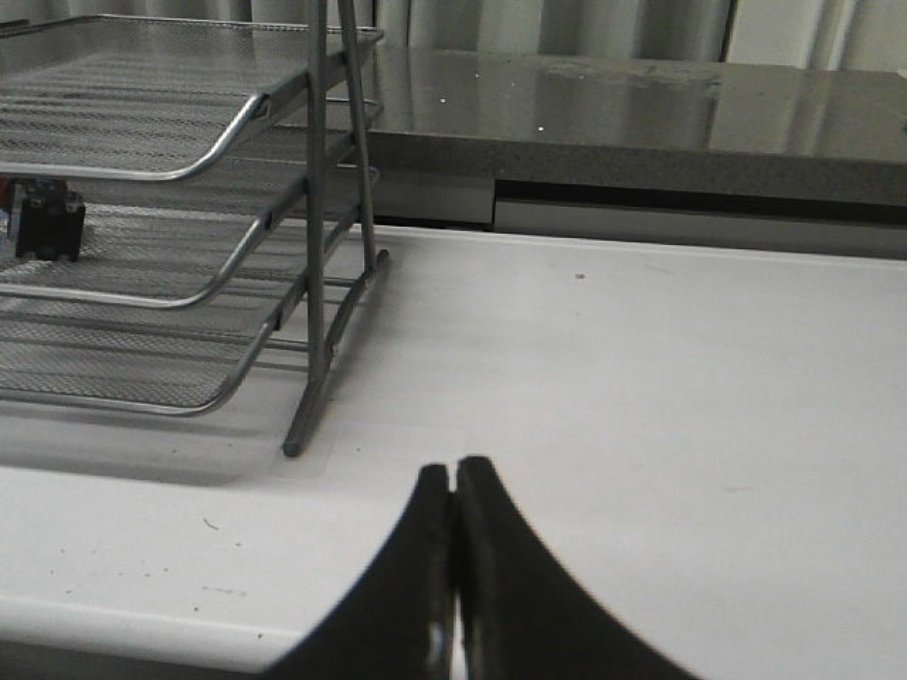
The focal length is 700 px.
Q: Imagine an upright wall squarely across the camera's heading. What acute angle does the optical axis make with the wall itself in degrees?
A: 59
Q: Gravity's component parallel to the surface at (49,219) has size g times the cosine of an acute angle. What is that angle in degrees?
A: 3
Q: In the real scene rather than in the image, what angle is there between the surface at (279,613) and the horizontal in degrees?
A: 0
